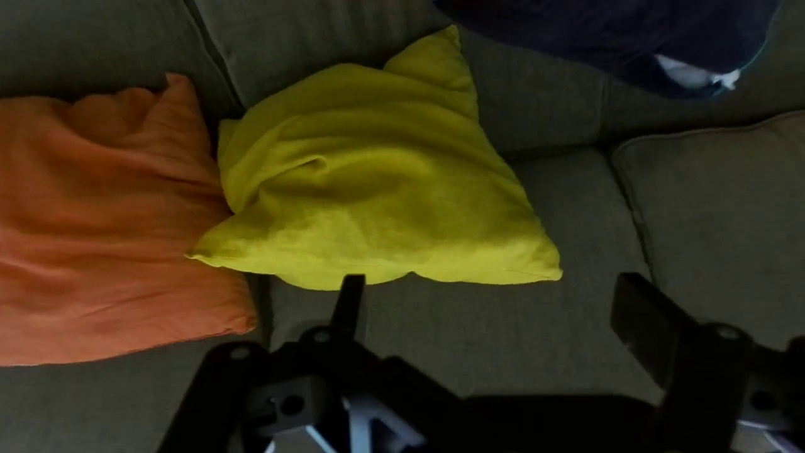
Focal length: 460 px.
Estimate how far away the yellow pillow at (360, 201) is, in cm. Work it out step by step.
True size ≈ 38.6 cm
Opposite edges: (194, 258), (497, 155)
Apparent size = √((497 − 194)² + (258 − 155)²) = 320 px
Distance = focal length × true size ÷ apparent size = 460 × 38.6 ÷ 320 = 55.5 cm
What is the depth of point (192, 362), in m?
0.68
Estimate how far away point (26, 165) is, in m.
0.60
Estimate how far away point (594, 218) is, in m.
0.66
